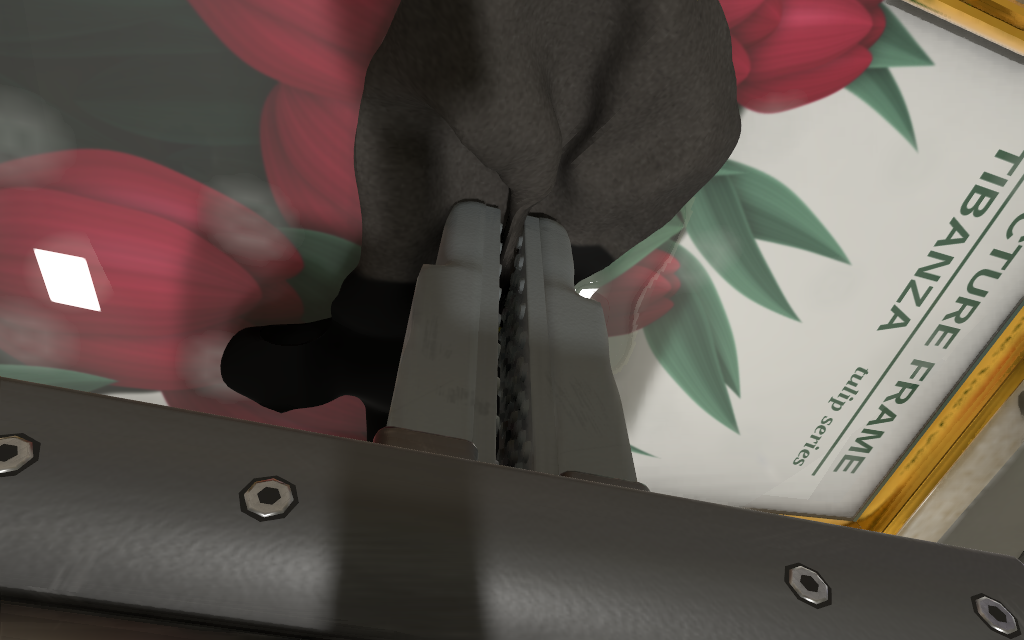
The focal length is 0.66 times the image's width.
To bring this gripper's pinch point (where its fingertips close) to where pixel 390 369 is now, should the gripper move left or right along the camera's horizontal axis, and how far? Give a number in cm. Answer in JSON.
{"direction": "left", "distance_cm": 2.4}

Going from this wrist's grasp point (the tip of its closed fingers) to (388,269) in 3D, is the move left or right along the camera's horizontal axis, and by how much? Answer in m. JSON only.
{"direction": "left", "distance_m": 0.024}

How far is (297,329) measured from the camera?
0.511 feet

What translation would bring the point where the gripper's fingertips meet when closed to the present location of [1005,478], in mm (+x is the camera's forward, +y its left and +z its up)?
(110, -191, -76)

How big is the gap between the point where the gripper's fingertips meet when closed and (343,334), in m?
0.040

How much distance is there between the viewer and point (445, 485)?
64mm

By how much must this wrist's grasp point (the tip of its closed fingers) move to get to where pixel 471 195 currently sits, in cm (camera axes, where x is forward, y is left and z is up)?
(-0.5, 0.6, 1.1)

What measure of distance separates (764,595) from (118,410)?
0.061 meters

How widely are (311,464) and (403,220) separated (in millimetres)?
84

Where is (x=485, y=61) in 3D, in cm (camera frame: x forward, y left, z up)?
(11.7, 0.5, 4.4)

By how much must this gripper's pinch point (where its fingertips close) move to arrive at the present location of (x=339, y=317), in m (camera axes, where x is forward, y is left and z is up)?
(0.001, 0.036, -0.015)

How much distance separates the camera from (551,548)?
61mm

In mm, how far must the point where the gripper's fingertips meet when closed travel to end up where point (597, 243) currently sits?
22

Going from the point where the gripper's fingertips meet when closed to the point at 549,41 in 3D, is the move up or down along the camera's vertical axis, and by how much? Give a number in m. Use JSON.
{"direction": "up", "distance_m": 0.036}

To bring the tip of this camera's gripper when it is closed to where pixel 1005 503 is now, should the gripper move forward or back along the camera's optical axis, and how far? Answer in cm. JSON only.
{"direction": "forward", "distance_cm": 12.0}

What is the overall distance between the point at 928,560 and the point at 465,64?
0.097 metres

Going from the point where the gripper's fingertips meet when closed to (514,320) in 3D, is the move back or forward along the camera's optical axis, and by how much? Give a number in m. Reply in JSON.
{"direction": "back", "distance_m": 0.026}

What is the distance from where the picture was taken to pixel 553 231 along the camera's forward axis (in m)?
0.142

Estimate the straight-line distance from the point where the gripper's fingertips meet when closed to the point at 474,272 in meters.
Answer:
0.033

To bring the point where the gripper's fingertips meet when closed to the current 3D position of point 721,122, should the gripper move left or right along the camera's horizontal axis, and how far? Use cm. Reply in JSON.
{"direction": "right", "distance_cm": 4.5}
